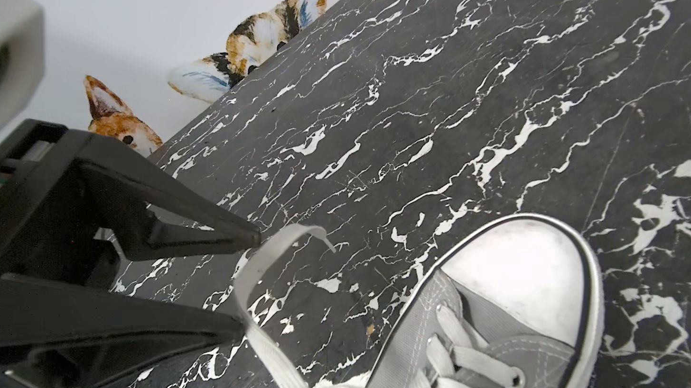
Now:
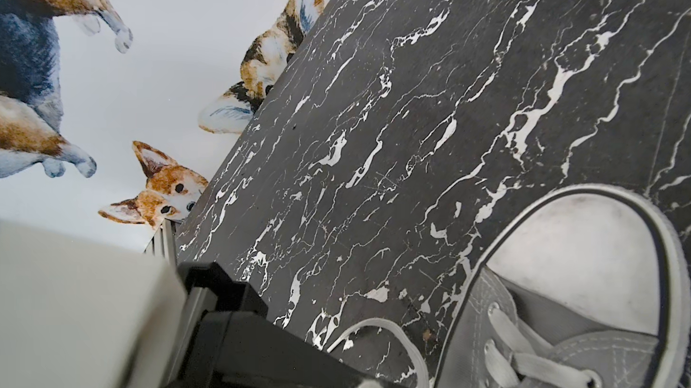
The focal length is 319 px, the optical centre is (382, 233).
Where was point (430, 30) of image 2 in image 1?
[423, 58]
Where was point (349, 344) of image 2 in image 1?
[288, 329]
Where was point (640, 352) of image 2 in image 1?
[560, 359]
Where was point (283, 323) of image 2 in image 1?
[220, 299]
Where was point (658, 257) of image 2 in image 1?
[585, 283]
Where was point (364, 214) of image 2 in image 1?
[329, 206]
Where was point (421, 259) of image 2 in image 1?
[378, 258]
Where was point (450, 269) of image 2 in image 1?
[403, 272]
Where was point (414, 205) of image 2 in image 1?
[380, 208]
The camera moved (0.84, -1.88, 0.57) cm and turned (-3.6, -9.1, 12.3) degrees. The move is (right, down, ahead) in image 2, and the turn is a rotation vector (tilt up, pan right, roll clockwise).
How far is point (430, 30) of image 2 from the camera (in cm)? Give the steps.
Same point in image 1: (423, 58)
Lens distortion: small, but non-square pixels can throw off triangulation
Depth ≈ 31.1 cm
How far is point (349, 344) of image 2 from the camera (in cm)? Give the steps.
Same point in image 1: (288, 329)
Lens distortion: small, but non-square pixels can throw off triangulation
Depth ≈ 24.5 cm
